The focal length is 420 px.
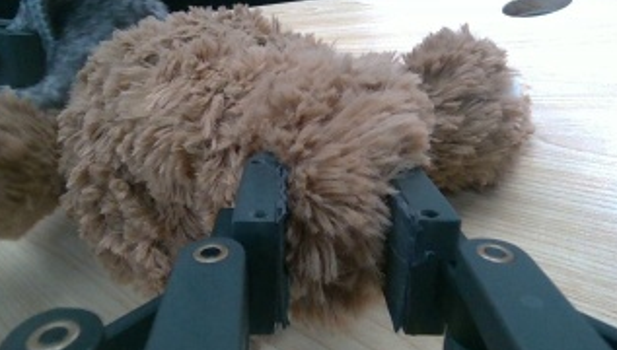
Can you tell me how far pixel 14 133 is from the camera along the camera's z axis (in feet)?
0.547

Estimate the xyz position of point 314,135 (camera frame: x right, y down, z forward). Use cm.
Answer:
(0.1, -0.9, 9.2)

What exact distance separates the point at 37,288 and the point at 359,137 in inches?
9.70

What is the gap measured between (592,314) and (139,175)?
0.502 feet

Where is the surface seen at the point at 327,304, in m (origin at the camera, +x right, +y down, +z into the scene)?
(0.004, 0.028, 0.092)

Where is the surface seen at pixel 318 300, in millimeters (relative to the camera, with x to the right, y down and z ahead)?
(2, 27, 91)

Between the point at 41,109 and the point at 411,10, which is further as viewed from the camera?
the point at 411,10

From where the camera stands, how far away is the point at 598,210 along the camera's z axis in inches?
6.96

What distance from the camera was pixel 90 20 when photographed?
0.183 metres

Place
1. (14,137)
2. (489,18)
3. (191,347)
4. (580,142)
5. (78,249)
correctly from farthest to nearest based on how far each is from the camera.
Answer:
1. (489,18)
2. (78,249)
3. (580,142)
4. (14,137)
5. (191,347)

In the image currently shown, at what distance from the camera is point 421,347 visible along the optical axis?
0.154m

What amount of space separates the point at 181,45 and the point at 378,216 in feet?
0.284

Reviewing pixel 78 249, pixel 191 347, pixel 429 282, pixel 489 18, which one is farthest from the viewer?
pixel 489 18

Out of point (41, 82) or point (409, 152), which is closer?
point (409, 152)

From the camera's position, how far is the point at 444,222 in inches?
2.98

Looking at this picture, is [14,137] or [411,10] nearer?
[14,137]

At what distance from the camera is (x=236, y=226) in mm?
72

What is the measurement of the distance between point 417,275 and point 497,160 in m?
0.132

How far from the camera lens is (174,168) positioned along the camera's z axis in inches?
4.20

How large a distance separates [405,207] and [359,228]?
0.42 inches

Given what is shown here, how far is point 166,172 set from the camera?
109 millimetres

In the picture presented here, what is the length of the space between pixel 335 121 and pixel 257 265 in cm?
3.7

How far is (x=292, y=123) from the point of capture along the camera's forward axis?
94mm
